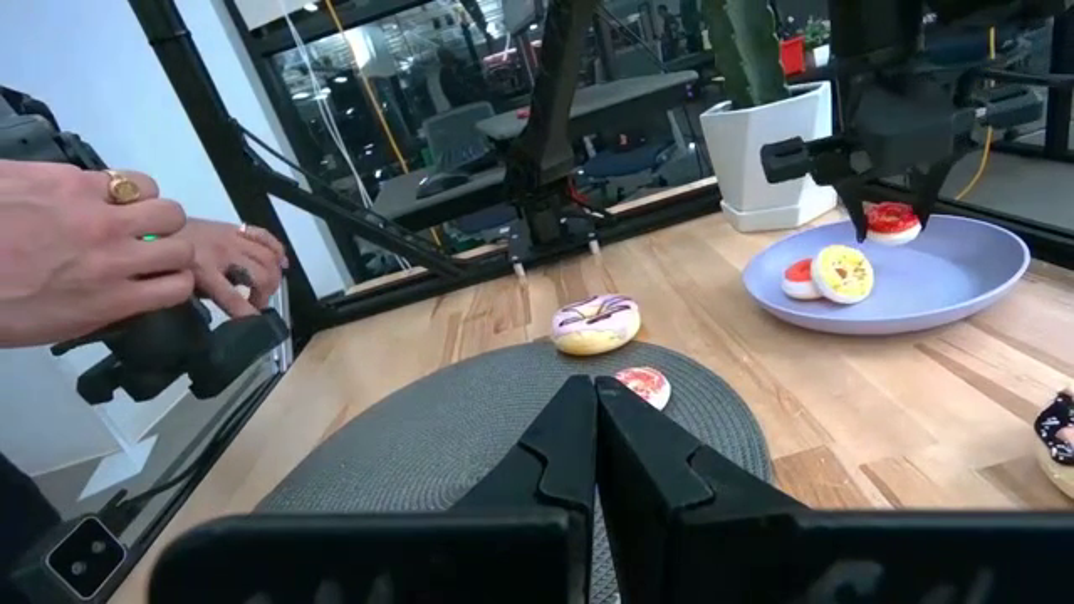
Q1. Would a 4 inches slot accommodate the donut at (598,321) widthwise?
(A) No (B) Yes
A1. (B)

